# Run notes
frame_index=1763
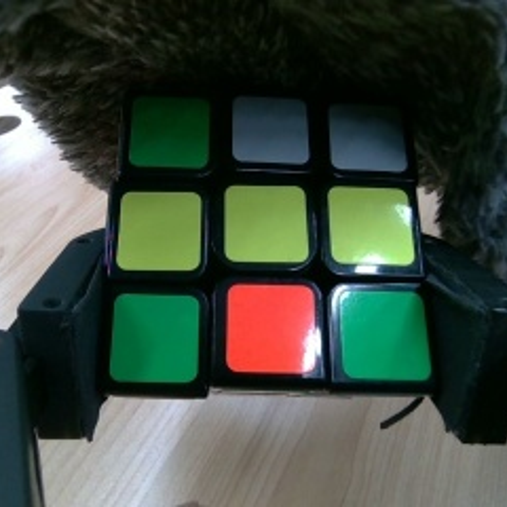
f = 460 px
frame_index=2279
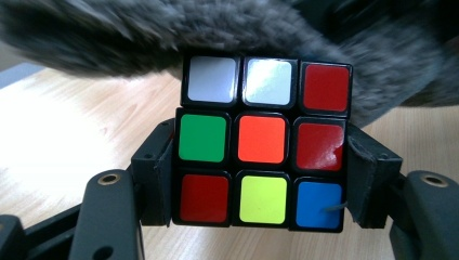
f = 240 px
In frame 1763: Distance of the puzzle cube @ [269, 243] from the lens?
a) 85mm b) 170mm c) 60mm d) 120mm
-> a) 85mm
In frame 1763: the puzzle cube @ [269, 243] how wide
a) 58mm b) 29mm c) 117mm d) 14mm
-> a) 58mm
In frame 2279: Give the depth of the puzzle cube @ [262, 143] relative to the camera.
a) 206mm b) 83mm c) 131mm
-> b) 83mm
